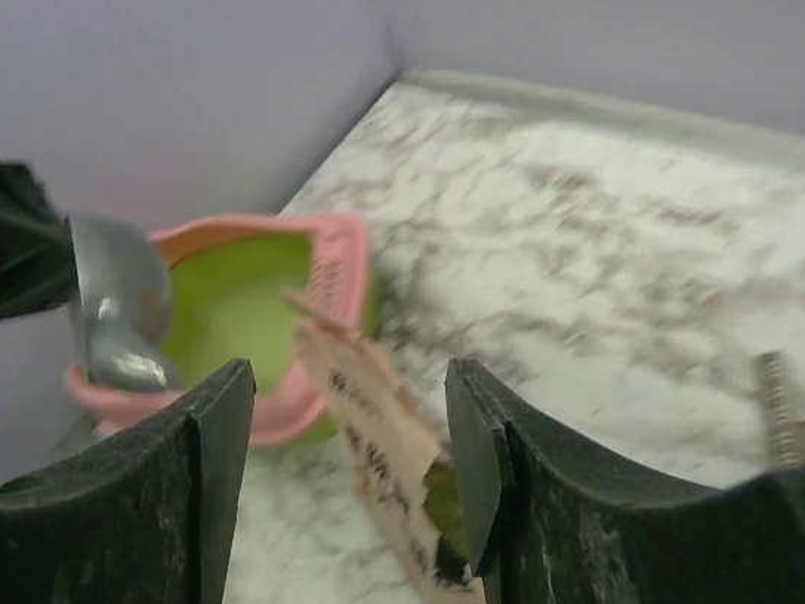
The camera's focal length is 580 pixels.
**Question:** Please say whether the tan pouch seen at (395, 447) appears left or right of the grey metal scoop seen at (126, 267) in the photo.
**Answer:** right

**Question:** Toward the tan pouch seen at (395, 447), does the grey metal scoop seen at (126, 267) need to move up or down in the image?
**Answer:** down

